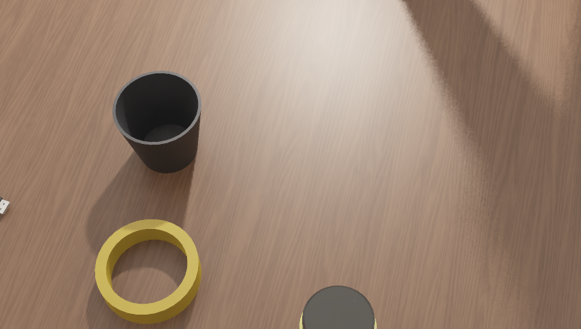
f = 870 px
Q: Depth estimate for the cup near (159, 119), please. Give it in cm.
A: 90.6 centimetres.
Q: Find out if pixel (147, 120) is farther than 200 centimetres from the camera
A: No.
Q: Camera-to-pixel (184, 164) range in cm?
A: 88.3 centimetres.
